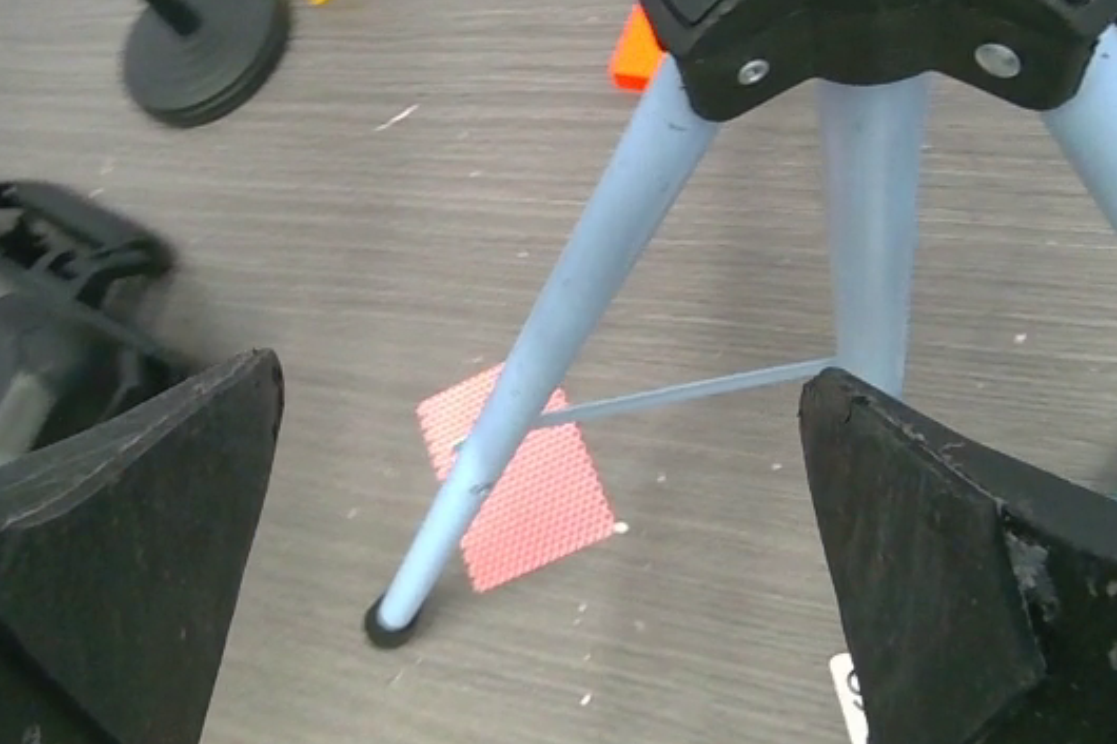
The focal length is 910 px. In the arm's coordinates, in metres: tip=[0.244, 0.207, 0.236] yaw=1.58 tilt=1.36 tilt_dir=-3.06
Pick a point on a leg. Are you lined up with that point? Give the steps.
Leg: at (1115, 135)
Going straight down, the gripper lands at: (744, 584)
Offset right in the picture: about 0.089 m
Offset up in the picture: about 0.023 m
Picture right, in the arm's axes = (cos(yaw), sin(yaw)) = (cos(1.58), sin(1.58)) = (-0.009, 1.000)
Picture up, in the arm's axes = (-sin(yaw), cos(yaw)) = (-1.000, -0.009)
Move = offset right * picture right + offset up * picture up = 0.089 * (-0.009, 1.000) + 0.023 * (-1.000, -0.009) = (-0.024, 0.089) m
Target = tip + move = (0.244, 0.207) + (-0.024, 0.089) = (0.220, 0.296) m
Length of the move = sqrt((-0.024)^2 + 0.089^2) = 0.092 m
Lined up (within 0.02 m)? 0.092 >= 0.02, so no
